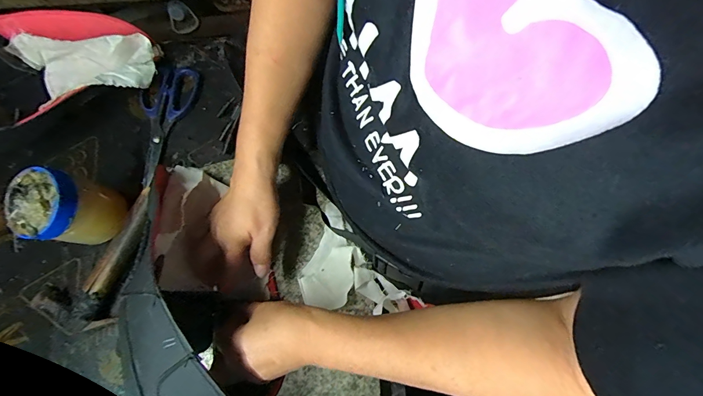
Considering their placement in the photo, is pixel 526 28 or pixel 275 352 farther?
pixel 275 352

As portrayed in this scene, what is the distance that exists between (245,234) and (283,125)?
115mm

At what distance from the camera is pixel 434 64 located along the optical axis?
18.8 centimetres

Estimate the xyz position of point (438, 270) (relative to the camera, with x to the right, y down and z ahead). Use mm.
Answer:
(72, 60, 292)

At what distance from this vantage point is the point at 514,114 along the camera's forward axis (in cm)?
15.4

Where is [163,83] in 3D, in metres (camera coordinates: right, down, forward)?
(-0.261, -0.158, 0.494)

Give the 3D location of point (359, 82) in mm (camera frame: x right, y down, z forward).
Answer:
(6, -89, 274)

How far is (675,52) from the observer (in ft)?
0.343

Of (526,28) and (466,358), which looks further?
(466,358)

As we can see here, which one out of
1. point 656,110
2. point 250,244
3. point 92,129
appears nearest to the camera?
point 656,110

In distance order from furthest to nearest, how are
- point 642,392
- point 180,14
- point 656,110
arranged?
point 180,14
point 642,392
point 656,110

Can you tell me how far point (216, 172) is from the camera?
45.1 cm

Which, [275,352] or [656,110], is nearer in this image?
[656,110]

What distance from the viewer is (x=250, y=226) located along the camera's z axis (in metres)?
0.354

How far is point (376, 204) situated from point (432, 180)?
3.82 inches

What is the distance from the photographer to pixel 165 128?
1.594 feet

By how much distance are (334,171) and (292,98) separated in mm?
81

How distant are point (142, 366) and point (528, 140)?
33.4 cm

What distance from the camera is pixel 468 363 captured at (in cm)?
25.1

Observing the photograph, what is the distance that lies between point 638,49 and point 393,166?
0.538 ft

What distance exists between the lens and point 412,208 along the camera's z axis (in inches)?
10.14

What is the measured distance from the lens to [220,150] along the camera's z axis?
477 mm

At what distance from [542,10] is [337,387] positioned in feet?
1.257
